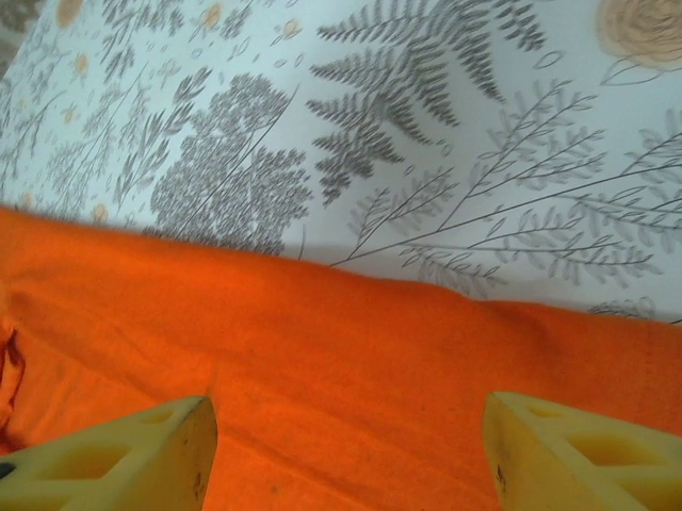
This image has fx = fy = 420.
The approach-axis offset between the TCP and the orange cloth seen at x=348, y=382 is 6 centimetres.
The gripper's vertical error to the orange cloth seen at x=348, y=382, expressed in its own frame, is 5 centimetres down.
